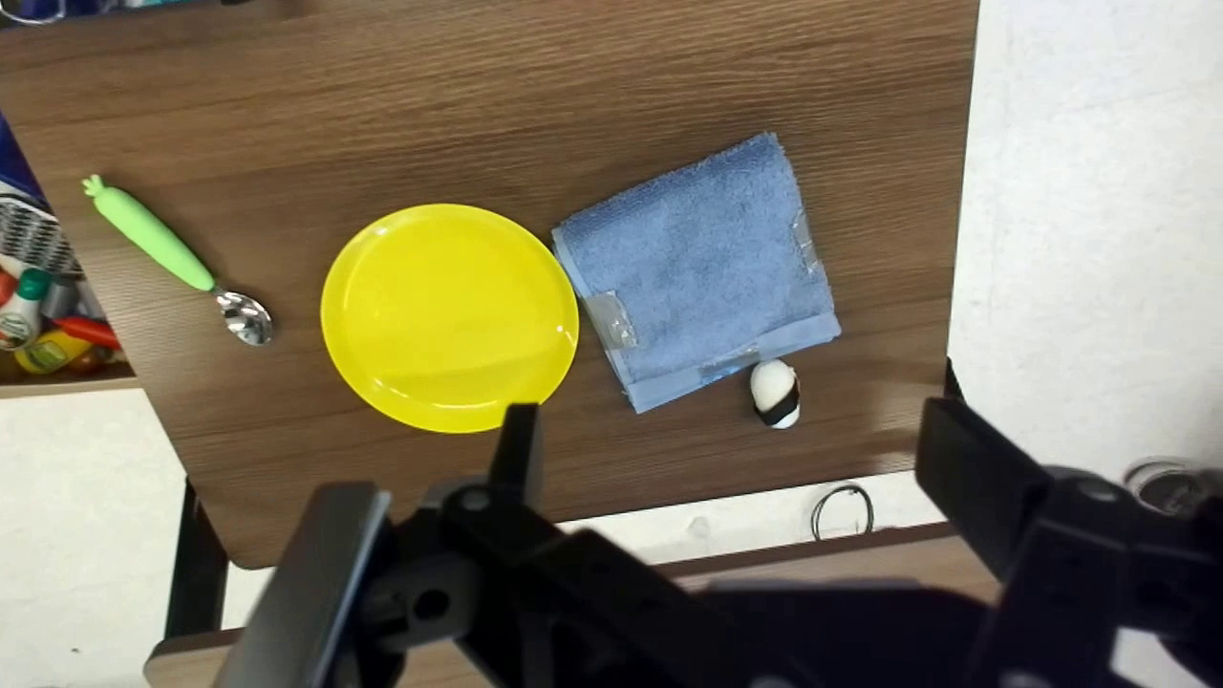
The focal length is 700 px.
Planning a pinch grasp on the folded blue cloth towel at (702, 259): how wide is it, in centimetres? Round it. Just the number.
17

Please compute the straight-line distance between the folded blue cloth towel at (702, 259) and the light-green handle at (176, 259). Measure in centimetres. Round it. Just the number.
36

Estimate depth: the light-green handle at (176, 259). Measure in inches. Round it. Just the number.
19

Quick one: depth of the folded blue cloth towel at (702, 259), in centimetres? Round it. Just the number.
50

